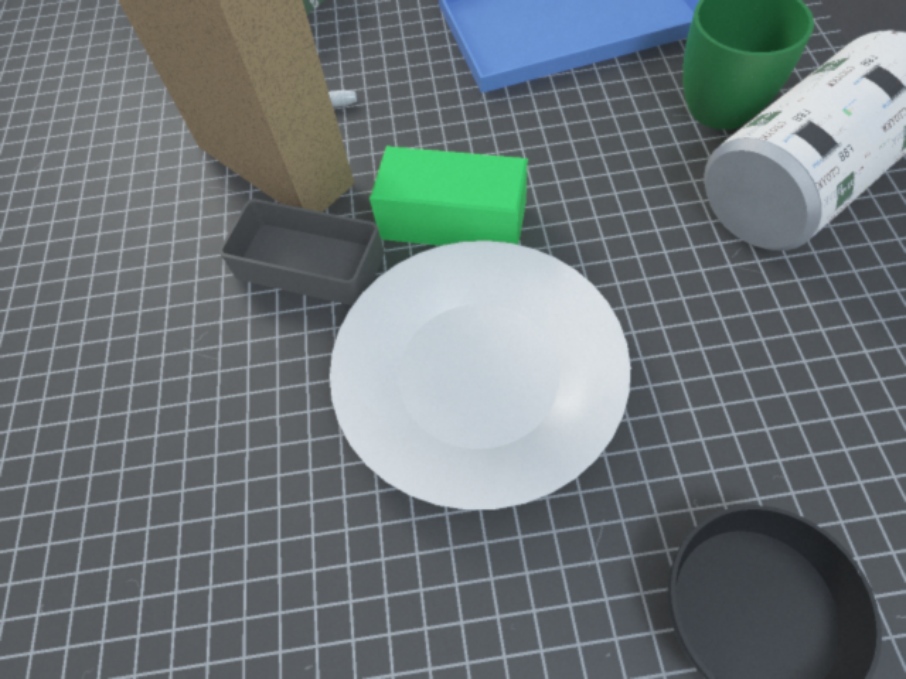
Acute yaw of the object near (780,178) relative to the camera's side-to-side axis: 40°
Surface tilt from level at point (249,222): 90°
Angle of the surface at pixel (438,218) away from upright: 0°
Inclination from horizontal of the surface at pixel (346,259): 0°
